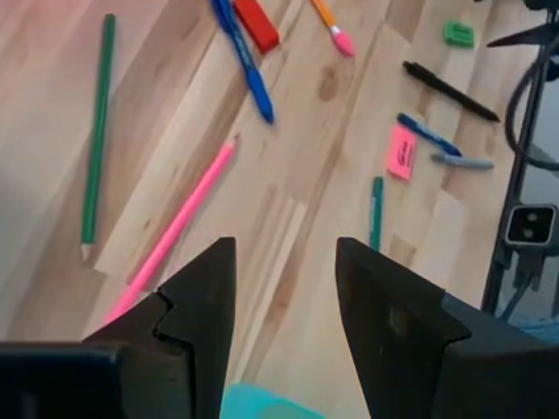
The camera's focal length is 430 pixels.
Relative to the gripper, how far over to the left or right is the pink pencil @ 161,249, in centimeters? Left by 7.6 cm.
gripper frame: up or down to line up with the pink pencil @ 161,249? Down.
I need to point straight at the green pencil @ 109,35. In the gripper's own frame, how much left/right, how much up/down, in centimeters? Left by 11.5 cm and up by 5.2 cm.
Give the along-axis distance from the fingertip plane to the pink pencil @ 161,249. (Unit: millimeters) 172 mm.
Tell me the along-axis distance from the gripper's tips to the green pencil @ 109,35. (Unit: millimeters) 226 mm.
